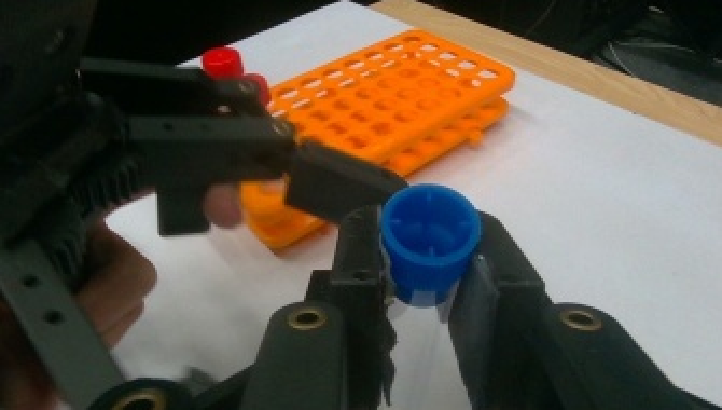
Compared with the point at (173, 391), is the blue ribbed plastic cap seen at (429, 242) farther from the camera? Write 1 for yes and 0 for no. 1
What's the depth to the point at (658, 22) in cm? That's 186.7 centimeters.
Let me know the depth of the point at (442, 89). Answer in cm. Approximately 36.3 centimeters.
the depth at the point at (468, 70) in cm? Around 38.1 centimeters.
